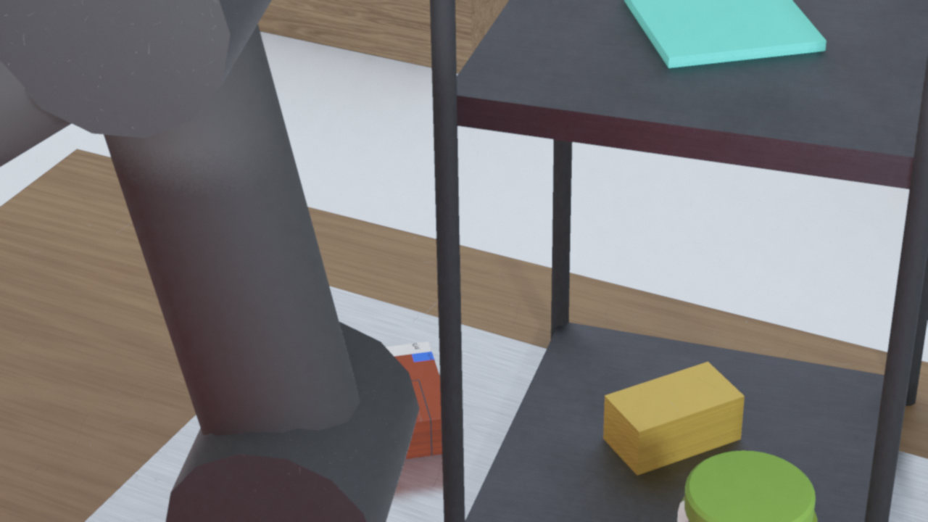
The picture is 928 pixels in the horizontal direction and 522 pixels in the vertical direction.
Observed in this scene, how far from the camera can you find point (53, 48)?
76.1 cm

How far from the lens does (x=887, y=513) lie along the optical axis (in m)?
0.99

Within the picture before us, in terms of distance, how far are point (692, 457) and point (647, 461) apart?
34 mm

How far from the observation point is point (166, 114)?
76.9 cm

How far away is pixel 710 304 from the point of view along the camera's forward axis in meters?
2.50

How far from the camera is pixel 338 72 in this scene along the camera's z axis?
10.132 feet

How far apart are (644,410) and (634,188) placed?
5.329 ft

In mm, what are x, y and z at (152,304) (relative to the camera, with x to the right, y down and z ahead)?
(-228, 32, 1354)

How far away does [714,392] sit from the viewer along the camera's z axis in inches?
46.02

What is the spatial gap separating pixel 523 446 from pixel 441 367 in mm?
168

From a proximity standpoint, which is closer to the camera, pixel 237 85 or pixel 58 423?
pixel 237 85

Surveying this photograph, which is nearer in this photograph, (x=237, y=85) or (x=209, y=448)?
(x=237, y=85)

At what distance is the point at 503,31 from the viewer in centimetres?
100.1

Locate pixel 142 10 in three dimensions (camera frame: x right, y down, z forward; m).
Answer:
(-0.129, -0.101, 0.744)

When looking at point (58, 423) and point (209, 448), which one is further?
point (58, 423)

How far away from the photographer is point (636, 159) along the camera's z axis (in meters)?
2.83

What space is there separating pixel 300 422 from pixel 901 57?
0.37 metres

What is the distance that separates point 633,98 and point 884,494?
0.25 metres

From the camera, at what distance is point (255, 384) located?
0.86 meters

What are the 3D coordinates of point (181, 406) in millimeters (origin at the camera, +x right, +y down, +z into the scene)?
(-191, 98, 1251)

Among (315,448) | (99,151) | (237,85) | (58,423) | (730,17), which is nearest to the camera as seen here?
(237,85)

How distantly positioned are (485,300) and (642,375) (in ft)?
0.52

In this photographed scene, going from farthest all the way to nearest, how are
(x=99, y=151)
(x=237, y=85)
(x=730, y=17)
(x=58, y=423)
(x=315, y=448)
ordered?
1. (x=99, y=151)
2. (x=58, y=423)
3. (x=730, y=17)
4. (x=315, y=448)
5. (x=237, y=85)
